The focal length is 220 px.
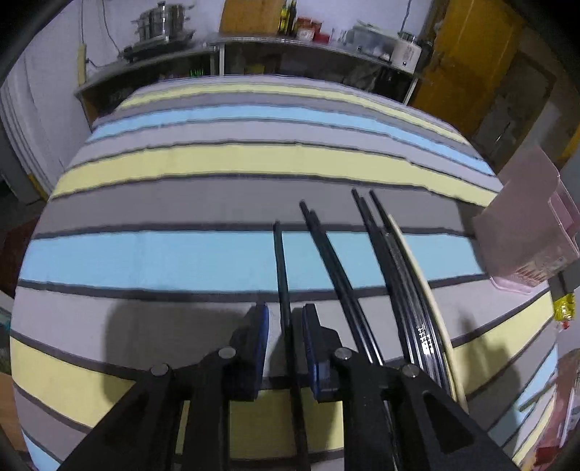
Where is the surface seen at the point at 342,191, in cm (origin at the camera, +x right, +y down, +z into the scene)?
(4.7, -5.3, 18.2)

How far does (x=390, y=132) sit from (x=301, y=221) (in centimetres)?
23.4

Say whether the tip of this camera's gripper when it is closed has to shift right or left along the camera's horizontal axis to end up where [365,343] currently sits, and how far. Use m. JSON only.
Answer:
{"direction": "right", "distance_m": 0.048}

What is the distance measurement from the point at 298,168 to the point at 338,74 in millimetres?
1375

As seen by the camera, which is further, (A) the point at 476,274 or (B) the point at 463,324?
(A) the point at 476,274

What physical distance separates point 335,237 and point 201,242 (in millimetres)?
94

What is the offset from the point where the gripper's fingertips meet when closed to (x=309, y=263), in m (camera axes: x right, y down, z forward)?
(0.015, -0.028, 0.015)

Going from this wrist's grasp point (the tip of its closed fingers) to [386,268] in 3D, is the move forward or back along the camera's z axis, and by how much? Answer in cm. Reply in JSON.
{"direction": "forward", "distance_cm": 2.0}

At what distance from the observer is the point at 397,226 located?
0.558ft

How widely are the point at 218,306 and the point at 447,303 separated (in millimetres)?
171

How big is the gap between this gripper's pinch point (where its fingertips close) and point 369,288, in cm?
5.8

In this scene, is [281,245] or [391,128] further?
[391,128]

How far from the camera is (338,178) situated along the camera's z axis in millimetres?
189

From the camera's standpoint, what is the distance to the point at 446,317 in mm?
136

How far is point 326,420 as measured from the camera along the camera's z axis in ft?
0.324

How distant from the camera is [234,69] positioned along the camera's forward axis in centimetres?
89.6

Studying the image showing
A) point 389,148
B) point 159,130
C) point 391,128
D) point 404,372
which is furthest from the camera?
point 391,128

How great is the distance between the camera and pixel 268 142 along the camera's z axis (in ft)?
0.668

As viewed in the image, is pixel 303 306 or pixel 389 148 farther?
pixel 389 148

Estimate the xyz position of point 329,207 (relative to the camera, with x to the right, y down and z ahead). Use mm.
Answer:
(33, -36, 171)

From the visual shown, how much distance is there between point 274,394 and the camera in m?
0.104

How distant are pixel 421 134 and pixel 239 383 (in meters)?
0.424

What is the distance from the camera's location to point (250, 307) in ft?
0.415

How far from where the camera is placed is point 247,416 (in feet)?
0.313

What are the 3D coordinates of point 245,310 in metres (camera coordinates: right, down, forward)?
(-0.024, 0.033, 0.125)

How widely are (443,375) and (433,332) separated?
0.114 feet

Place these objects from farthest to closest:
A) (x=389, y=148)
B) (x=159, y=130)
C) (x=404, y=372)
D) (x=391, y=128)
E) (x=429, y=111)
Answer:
(x=429, y=111)
(x=391, y=128)
(x=389, y=148)
(x=159, y=130)
(x=404, y=372)
